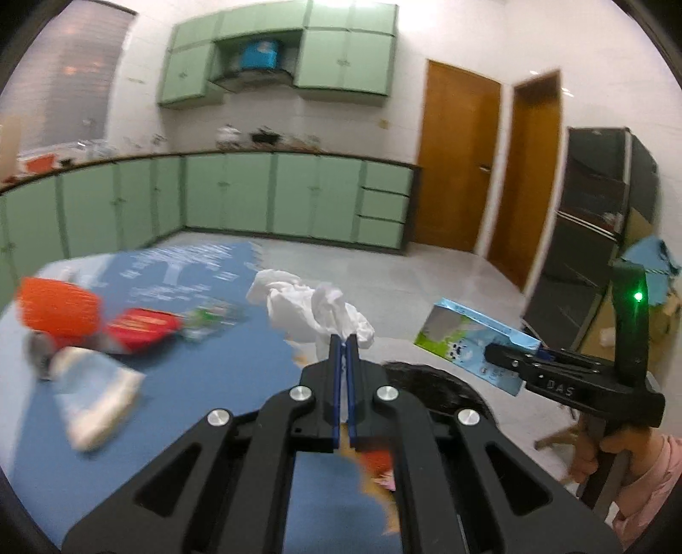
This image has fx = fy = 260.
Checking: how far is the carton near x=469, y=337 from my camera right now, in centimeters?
Approximately 22.2 centimeters
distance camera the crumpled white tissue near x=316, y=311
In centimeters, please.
Approximately 13.5 centimeters
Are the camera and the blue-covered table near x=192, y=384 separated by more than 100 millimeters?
Yes
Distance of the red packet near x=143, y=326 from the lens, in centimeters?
Approximately 20.2 centimeters
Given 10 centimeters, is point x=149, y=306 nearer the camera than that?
No
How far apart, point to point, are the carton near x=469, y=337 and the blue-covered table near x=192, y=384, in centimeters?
Approximately 25.7 centimeters
